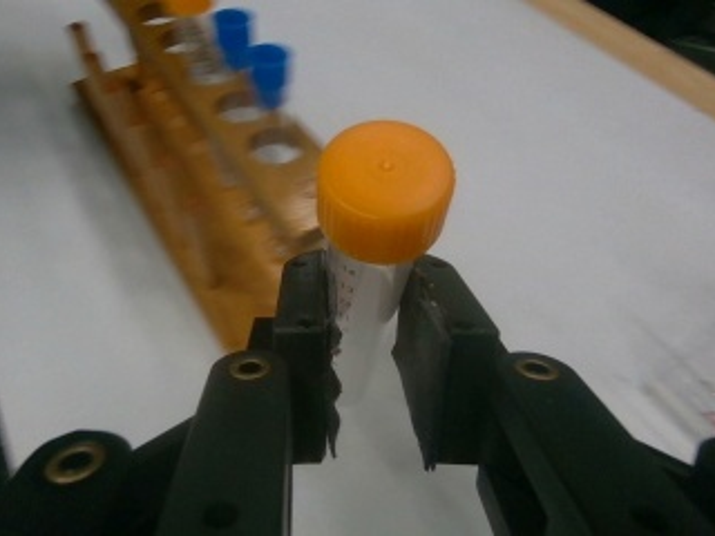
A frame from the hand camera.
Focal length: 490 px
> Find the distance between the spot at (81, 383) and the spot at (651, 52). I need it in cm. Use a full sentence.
Taking depth into account, the spot at (81, 383) and the spot at (651, 52) are 55.0 centimeters apart.
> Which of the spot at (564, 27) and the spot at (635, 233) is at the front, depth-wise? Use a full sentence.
Comparing the spot at (564, 27) and the spot at (635, 233), the smaller distance from the camera belongs to the spot at (635, 233).
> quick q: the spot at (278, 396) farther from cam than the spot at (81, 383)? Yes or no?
no
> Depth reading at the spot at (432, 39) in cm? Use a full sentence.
From the viewpoint of this photo, the spot at (432, 39) is 42.0 centimeters away.
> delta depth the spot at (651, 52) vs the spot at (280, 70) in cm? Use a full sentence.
From the camera, the spot at (651, 52) is more distant than the spot at (280, 70) by 31.2 centimeters.
